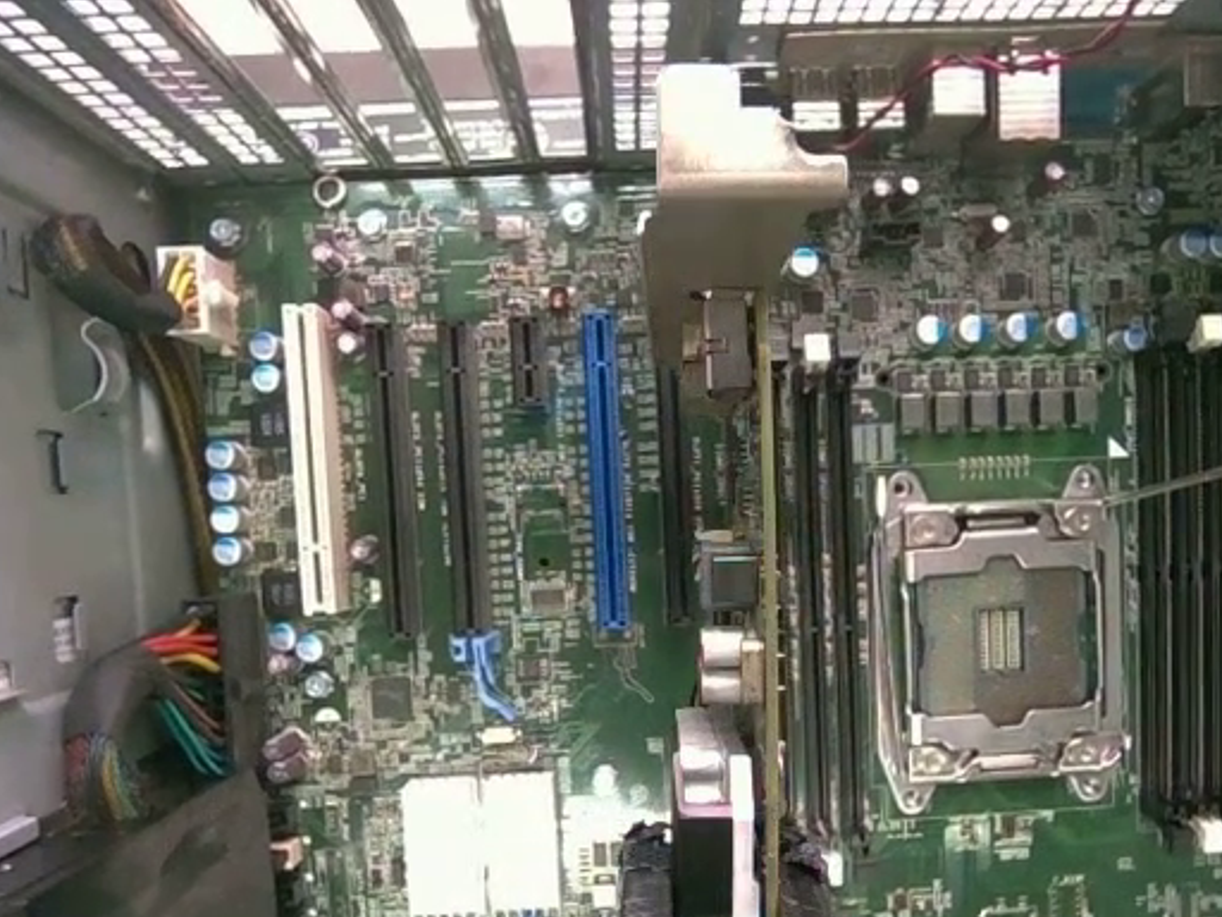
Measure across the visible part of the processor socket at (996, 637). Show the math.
Physical span ≈ 8.3 cm
Endpoints: (992, 503), (1002, 780)
Span in the image = √((1002 - 992)² + (780 - 503)²) = 277 px
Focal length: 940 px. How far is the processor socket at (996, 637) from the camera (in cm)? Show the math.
Depth = focal length × physical span / span in the image = 940 × 8.3 / 277 = 28.2 cm
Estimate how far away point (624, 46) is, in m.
0.200
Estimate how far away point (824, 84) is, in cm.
25.5
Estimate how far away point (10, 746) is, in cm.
19.3
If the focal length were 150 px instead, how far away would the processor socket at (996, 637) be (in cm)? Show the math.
Depth = focal length × physical span / span in the image = 150 × 8.3 / 277 = 4.5 cm
